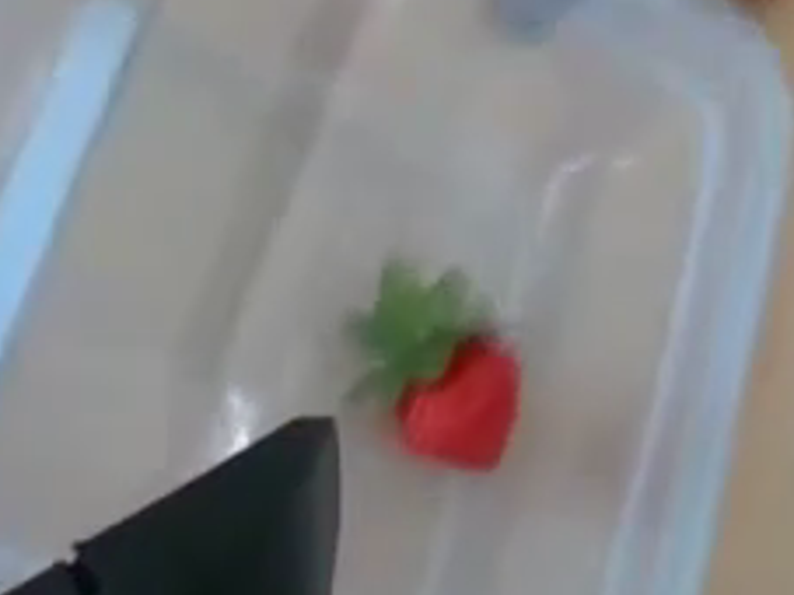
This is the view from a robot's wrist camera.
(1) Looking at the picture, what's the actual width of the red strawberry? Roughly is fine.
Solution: Approx. 3 centimeters.
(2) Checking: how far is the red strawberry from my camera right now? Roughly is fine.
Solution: Approx. 24 centimeters.
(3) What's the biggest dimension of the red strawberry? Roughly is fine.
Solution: Approx. 4 centimeters.
